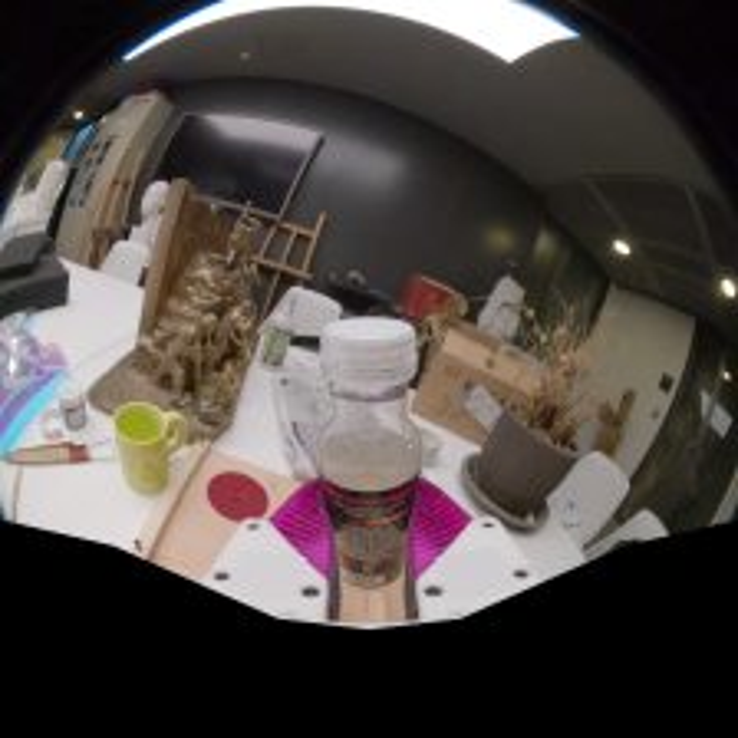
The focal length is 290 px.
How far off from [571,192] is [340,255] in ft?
7.660

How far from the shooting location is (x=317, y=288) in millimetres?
2271

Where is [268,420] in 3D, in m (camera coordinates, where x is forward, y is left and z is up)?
(0.545, 0.205, -0.105)

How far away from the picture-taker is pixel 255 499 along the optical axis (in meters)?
0.352

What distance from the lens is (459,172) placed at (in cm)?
209.0

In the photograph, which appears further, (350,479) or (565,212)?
(565,212)

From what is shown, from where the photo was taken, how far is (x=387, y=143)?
1.923 metres

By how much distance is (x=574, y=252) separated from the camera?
276.8cm

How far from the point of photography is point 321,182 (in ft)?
6.500

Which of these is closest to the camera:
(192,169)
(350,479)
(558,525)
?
(350,479)

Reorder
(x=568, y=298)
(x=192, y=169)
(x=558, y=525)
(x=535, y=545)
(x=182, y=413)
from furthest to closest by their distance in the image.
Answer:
(x=568, y=298), (x=192, y=169), (x=558, y=525), (x=535, y=545), (x=182, y=413)

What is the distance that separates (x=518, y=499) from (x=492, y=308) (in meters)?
1.933

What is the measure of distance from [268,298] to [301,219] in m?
0.707

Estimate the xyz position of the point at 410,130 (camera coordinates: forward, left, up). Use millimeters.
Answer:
(1892, -354, 2134)

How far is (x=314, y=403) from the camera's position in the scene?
666 millimetres

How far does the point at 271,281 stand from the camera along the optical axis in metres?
2.194

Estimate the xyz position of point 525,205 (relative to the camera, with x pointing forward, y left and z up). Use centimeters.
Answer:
(226.9, -157.9, 164.9)

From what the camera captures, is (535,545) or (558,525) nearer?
(535,545)

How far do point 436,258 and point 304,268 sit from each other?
44.11 inches

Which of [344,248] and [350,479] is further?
[344,248]

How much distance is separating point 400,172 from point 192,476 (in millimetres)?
2542

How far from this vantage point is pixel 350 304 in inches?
90.76

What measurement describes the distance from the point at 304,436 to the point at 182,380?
25.1cm
